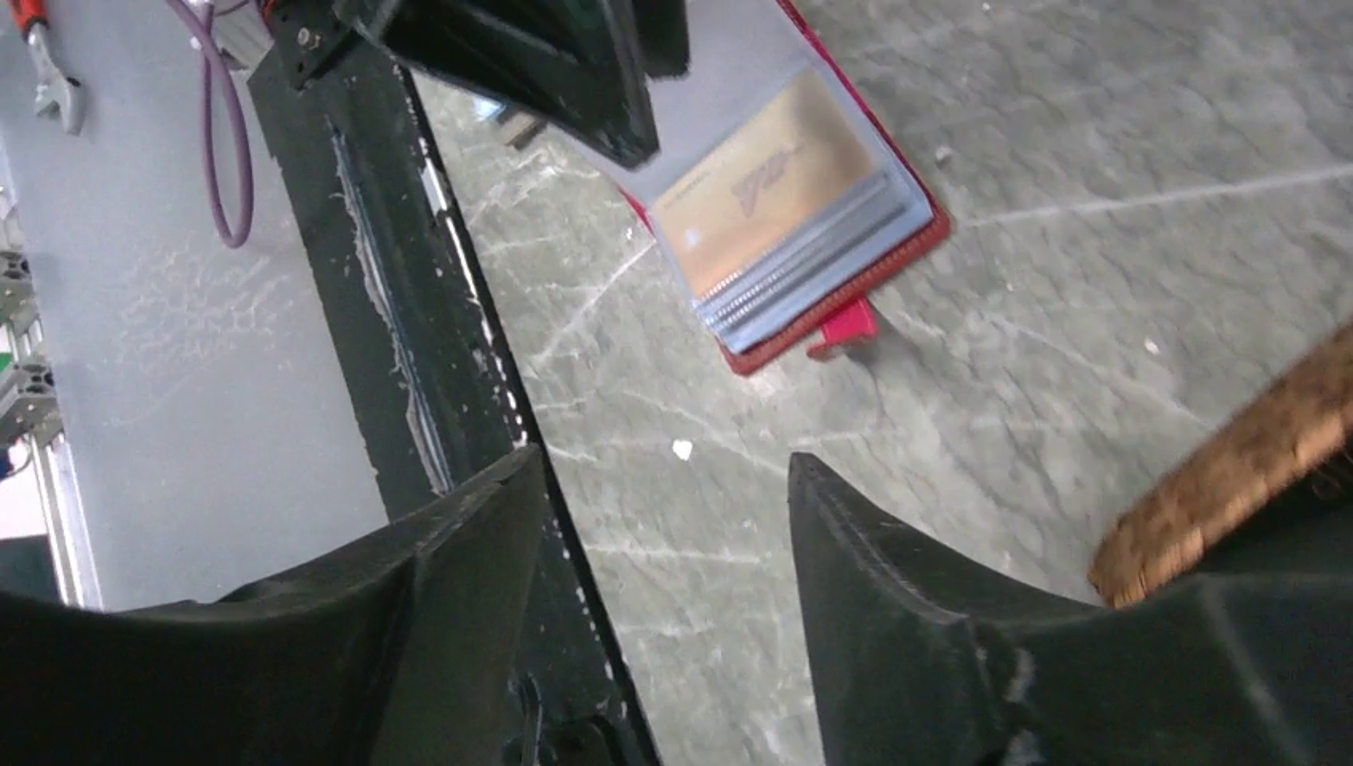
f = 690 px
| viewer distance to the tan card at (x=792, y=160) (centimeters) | 26.6 |
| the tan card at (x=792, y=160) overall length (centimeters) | 8.5 |
